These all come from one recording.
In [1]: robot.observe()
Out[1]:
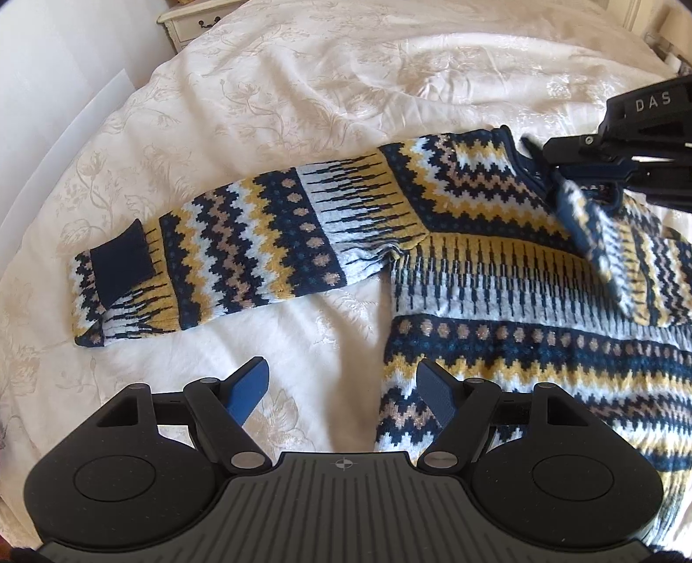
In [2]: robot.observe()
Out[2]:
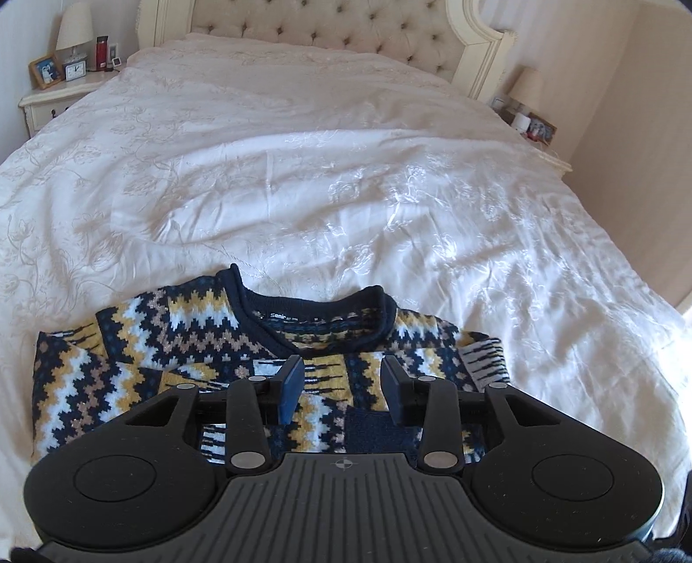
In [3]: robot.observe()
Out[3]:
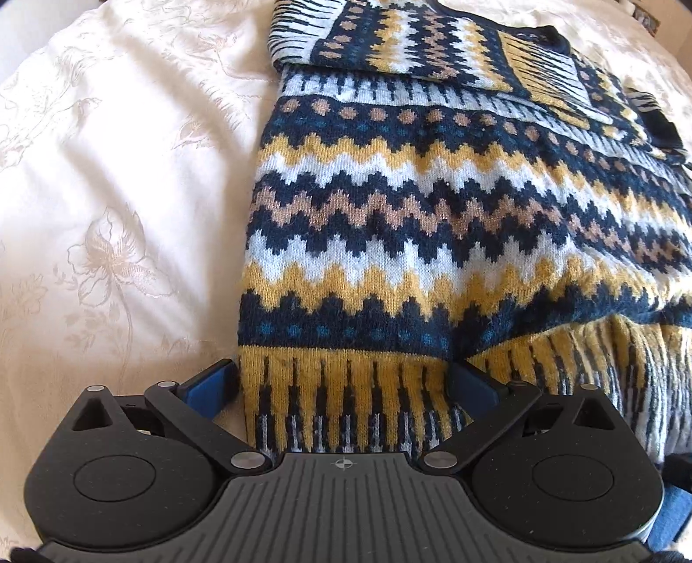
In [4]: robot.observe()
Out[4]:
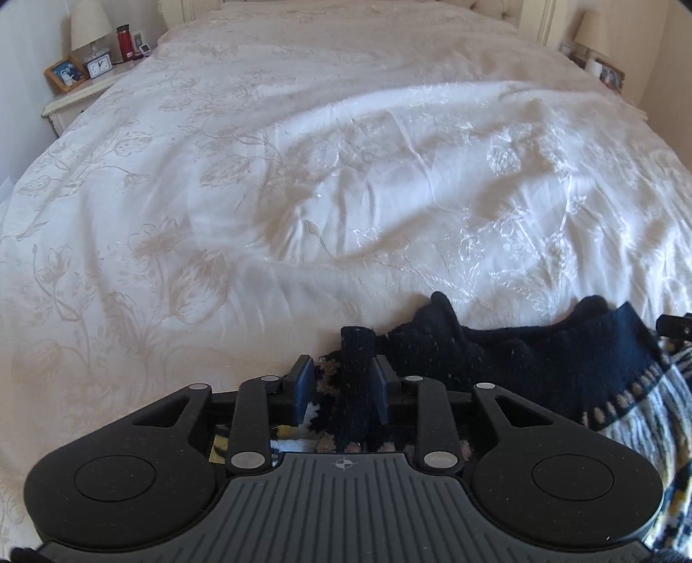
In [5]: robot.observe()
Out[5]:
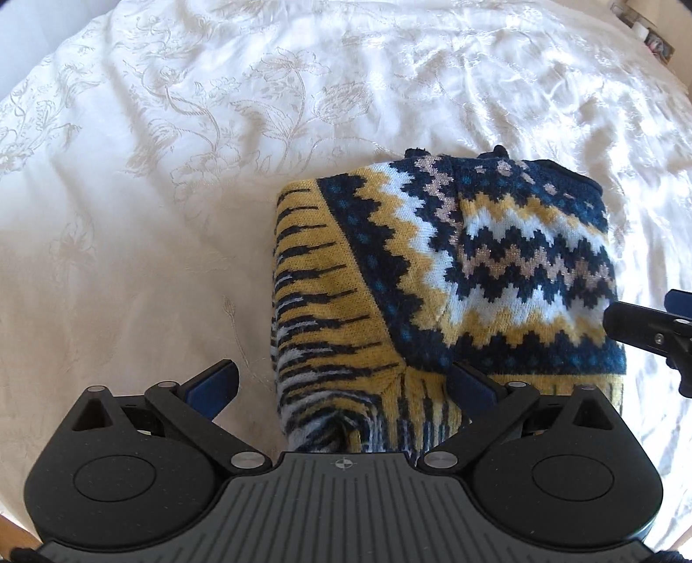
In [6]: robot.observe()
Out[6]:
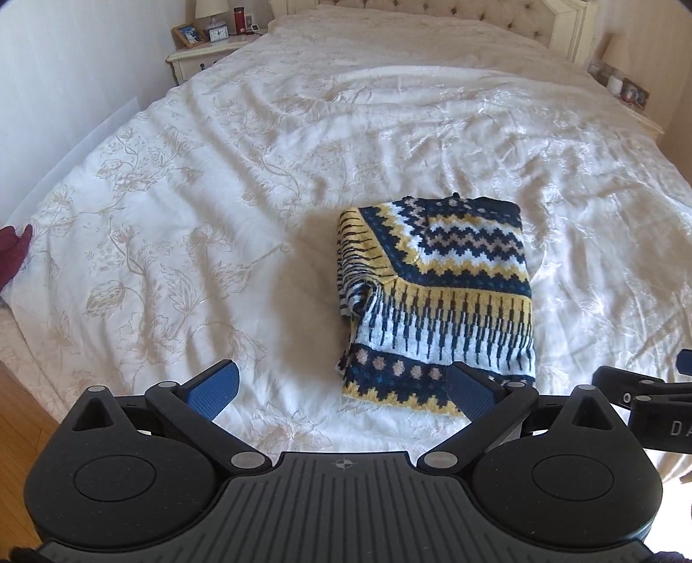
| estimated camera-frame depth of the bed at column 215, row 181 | 41.7 cm |
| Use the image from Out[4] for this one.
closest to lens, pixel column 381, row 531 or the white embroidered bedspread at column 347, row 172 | pixel column 381, row 531 |
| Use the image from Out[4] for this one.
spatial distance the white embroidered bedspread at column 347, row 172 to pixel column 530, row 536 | 32.4 cm |
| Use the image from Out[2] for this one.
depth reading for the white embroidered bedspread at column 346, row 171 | 55.1 cm |
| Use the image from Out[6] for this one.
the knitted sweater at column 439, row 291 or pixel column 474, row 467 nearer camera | pixel column 474, row 467 |
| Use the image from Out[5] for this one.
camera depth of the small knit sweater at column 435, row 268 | 15.7 cm |
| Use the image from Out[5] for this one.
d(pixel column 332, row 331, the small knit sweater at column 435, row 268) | 5.8 cm |
